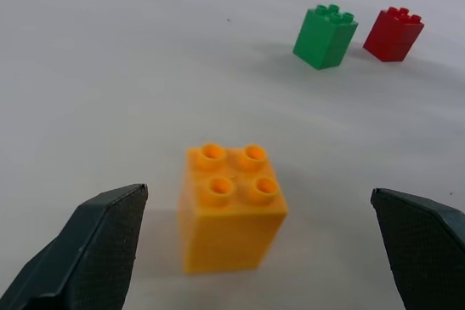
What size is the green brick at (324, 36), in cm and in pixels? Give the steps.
Actual size ≈ 4.9 cm
Opposite edges: (311, 65), (338, 6)
Size in pixels = √((338 - 311)² + (65 - 6)²) = 65 px
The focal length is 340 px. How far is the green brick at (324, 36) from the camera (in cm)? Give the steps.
Depth = focal length · actual size / size in pixels = 340 · 4.9 / 65 = 25.6 cm
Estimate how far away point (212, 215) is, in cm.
11.3
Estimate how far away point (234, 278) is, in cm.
13.0
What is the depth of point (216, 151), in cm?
13.0
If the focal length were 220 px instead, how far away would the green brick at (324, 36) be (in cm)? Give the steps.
Depth = focal length · actual size / size in pixels = 220 · 4.9 / 65 = 16.6 cm
